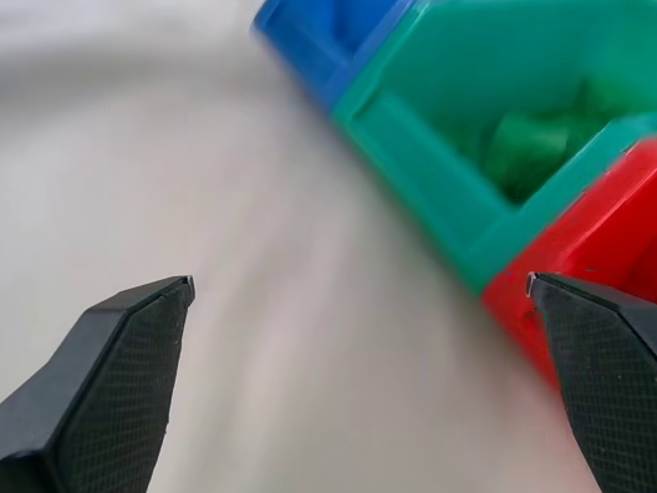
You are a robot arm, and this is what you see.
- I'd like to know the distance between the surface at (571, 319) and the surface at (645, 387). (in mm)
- 21 mm or so.
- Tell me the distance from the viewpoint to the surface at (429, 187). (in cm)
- I'd estimate 19.5 cm.
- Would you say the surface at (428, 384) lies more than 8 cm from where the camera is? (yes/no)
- yes
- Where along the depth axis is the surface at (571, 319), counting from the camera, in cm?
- Estimated at 8.6 cm.
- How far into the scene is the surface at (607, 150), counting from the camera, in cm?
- 15.1 cm.
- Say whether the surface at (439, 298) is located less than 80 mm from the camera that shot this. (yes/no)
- no
